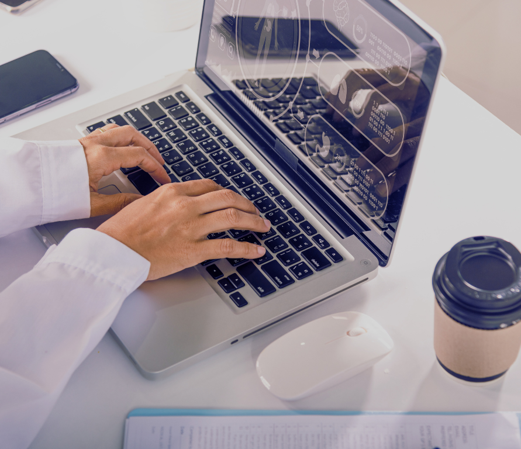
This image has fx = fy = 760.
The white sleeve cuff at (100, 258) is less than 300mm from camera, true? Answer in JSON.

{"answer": false}

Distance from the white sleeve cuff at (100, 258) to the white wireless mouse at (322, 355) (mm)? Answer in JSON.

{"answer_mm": 199}

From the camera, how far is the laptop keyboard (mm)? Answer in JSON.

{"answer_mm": 754}

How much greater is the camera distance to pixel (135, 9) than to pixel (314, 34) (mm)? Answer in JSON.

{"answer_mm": 259}

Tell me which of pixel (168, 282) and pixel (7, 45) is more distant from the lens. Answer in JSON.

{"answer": "pixel (7, 45)"}

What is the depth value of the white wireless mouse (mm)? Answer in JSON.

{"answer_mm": 617}

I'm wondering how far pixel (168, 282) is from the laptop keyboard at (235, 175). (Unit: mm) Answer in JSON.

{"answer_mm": 143}

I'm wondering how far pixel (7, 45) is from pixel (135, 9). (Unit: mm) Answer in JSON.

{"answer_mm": 161}

